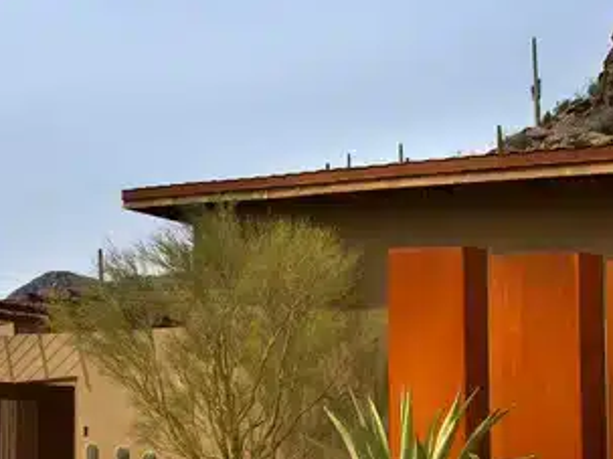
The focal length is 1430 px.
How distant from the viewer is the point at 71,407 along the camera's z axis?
963 inches

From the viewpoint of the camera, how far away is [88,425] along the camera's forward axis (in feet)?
64.4

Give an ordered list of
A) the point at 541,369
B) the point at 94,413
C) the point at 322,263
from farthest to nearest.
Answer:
the point at 94,413 → the point at 322,263 → the point at 541,369

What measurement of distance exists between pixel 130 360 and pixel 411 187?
13.2ft

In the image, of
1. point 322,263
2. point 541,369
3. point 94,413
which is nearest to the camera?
point 541,369

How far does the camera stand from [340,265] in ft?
53.9

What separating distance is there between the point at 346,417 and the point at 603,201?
3709mm

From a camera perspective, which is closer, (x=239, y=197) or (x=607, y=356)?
(x=607, y=356)

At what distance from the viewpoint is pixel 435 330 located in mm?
11489

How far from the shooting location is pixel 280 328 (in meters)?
16.1

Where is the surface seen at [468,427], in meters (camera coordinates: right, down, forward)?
(1.27, 1.55, 11.21)

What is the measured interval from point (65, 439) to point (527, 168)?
461 inches

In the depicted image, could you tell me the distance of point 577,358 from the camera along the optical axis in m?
11.1

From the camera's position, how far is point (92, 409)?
19.6 m

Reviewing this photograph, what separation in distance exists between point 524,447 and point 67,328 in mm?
8490

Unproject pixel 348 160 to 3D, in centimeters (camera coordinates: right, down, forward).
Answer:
(96, -157, 3287)

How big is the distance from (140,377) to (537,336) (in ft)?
23.5

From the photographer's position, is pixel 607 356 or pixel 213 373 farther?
pixel 213 373

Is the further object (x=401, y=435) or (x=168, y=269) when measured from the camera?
(x=168, y=269)

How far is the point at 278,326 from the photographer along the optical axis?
52.8 ft

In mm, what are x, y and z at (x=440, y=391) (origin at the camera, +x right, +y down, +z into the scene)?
(1063, 1291, 11403)

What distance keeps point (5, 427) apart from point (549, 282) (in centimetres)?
1404

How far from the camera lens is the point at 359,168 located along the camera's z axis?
53.9 feet
